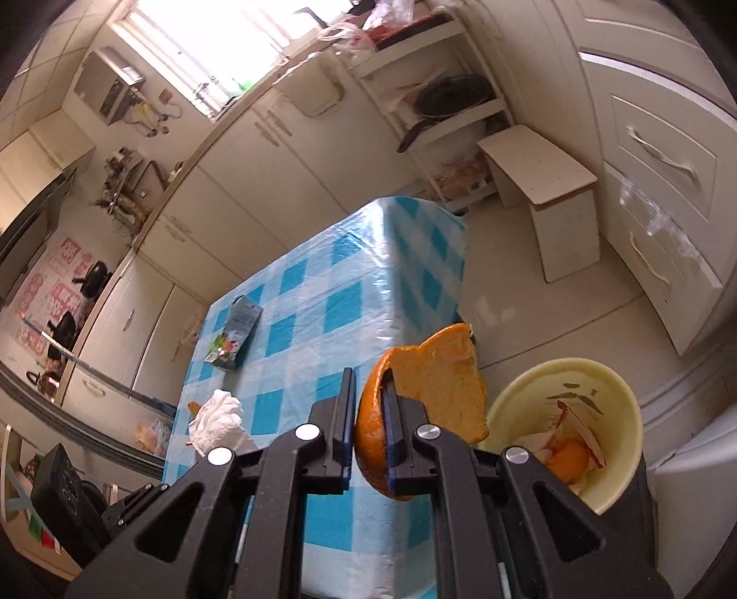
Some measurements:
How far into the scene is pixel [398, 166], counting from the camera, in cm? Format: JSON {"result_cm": 101}
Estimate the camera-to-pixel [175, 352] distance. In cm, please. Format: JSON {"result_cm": 128}
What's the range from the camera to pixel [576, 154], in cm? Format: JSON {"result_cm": 43}
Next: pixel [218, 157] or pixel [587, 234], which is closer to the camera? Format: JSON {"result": "pixel [587, 234]"}
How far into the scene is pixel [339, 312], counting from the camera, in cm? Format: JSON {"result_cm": 32}
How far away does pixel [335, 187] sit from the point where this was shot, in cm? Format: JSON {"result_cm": 108}
